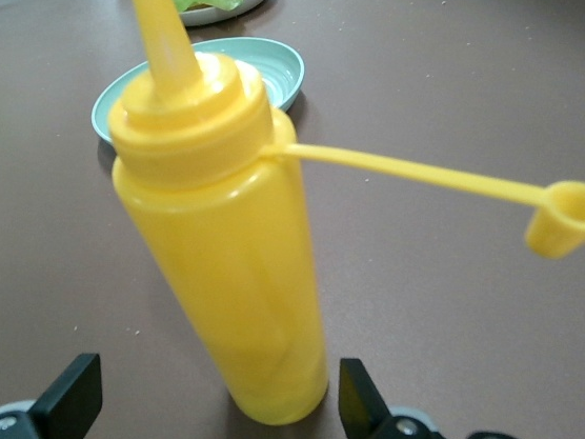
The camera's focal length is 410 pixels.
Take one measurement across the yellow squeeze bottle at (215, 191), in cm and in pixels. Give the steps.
Real size ≈ 4.2 cm
Opposite edges: (125, 206), (301, 178)
Apparent size = √((301 − 125)² + (206 − 178)²) = 178 px
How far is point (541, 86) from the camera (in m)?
0.32
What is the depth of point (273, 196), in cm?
9.1
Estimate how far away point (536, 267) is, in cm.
20.8
